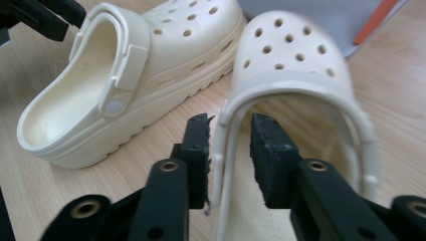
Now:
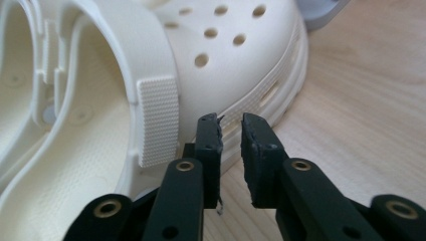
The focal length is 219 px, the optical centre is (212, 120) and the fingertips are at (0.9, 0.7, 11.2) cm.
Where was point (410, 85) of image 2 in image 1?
[411, 118]
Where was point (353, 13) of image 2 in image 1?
[367, 56]
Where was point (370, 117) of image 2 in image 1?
[381, 141]
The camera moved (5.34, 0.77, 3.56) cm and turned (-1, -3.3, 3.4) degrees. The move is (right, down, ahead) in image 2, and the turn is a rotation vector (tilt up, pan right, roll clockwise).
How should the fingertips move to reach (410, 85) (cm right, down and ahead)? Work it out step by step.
Match in image 1: (411, 118)
Lens distortion: small
With the camera's turn undone = (411, 118) rotated by (1, 3.3, -3.4) degrees = (435, 101)
Disparity in x = 435 - 410 = 25 px
Pixels from centre = 435 - 212 = 223 px
Depth = (focal length * move right - pixels from centre * move ahead) / disparity = (219 * 5.34 - 223 * 3.56) / 25 = (1169.46 - 793.88) / 25 = 375.58 / 25 = 15.0 cm
Right of the camera = (x - centre x) * depth / focal length = (410 - 212) * 15.0 / 219 = 13.6 cm
Down from the camera = (y - centre y) * depth / focal length = (85 - 120) * 15.0 / 219 = -2.4 cm
Offset = (right, down, depth) - fingertips = (13.6, -2.4, 15.0) - (0.9, 0.7, 11.2) = (12.7, -3.1, 3.8) cm
Between the fingers? no
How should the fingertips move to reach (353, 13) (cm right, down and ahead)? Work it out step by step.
Match in image 1: (367, 56)
Lens distortion: small
With the camera's turn undone = (367, 56) rotated by (1, 3.3, -3.4) degrees = (383, 39)
Disparity in x = 383 - 353 = 30 px
Pixels from centre = 383 - 212 = 171 px
Depth = (focal length * move right - pixels from centre * move ahead) / disparity = (219 * 5.34 - 171 * 3.56) / 30 = (1169.46 - 608.76) / 30 = 560.7 / 30 = 18.7 cm
Right of the camera = (x - centre x) * depth / focal length = (353 - 212) * 18.7 / 219 = 12.0 cm
Down from the camera = (y - centre y) * depth / focal length = (13 - 120) * 18.7 / 219 = -9.1 cm
Offset = (right, down, depth) - fingertips = (12.0, -9.1, 18.7) - (0.9, 0.7, 11.2) = (11.1, -9.8, 7.5) cm
Between the fingers? no
